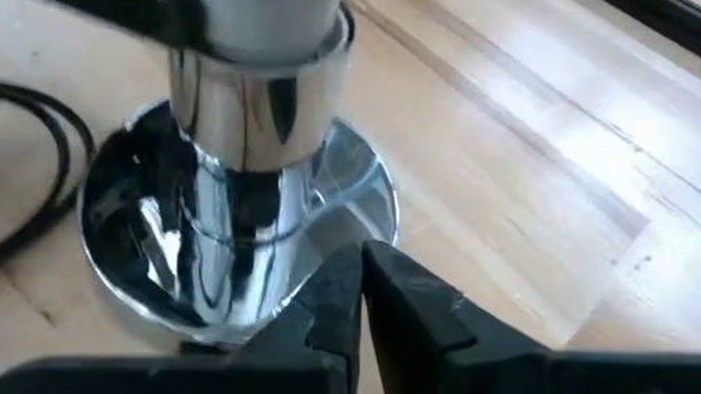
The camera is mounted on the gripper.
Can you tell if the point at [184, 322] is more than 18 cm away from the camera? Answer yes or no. No
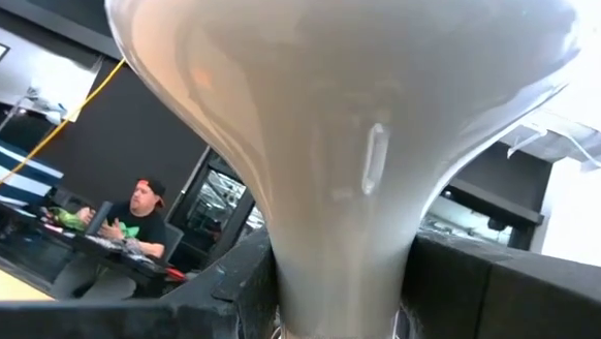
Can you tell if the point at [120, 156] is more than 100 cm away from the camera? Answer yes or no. Yes
